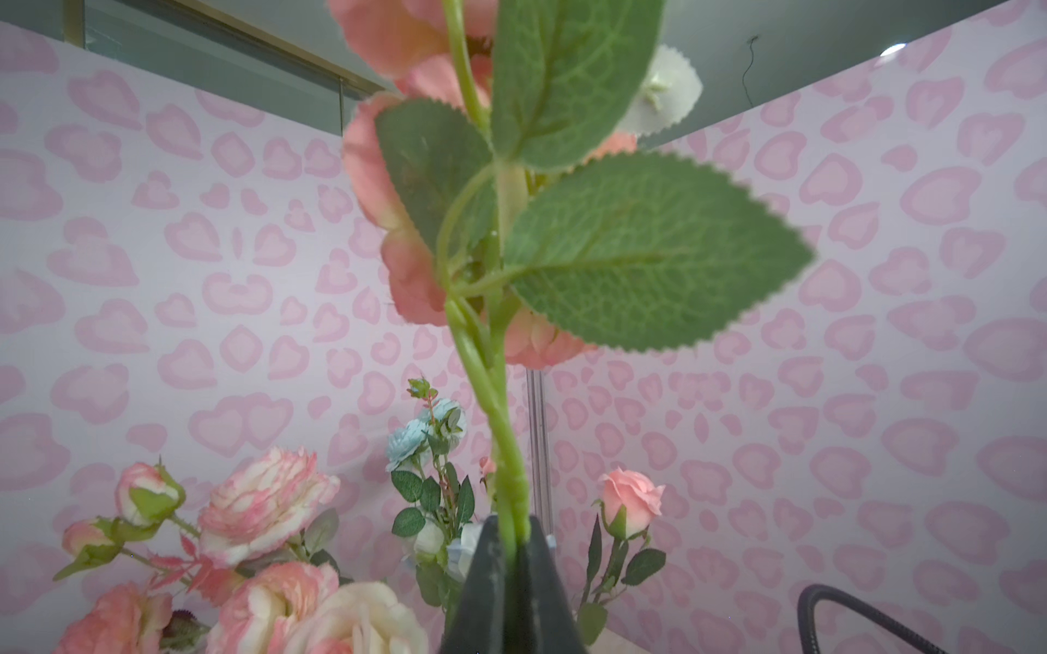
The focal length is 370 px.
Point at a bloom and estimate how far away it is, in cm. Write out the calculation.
Pixel: (263, 505)
Opposite edges: (237, 473), (287, 538)
Apparent size = √((287 - 237)² + (538 - 473)²) = 82 px
True size ≈ 4.6 cm
Depth = focal length · true size / apparent size = 370 · 4.6 / 82 = 20.8 cm
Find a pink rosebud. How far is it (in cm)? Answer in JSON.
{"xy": [630, 491], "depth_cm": 34.4}
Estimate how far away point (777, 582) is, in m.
0.607
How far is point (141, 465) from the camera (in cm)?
20.4
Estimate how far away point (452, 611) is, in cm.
41.6
